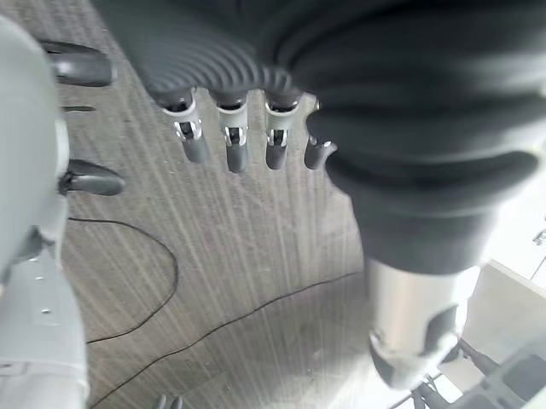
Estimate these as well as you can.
(1) What distance separates the point at (345, 351) from the point at (164, 151), in m? No need to be exact.
Solution: 1.63 m
(2) In terms of depth, which comes first from the camera: the point at (345, 351) or the point at (164, 151)?
Solution: the point at (164, 151)
(3) how far is it the point at (315, 365) to the point at (57, 279)
In m, please. No need to be exact.
Solution: 1.62 m
(4) Please tell me the depth of the point at (111, 350) as seen from the camera. In m, please. No need to be exact.
Solution: 0.88 m
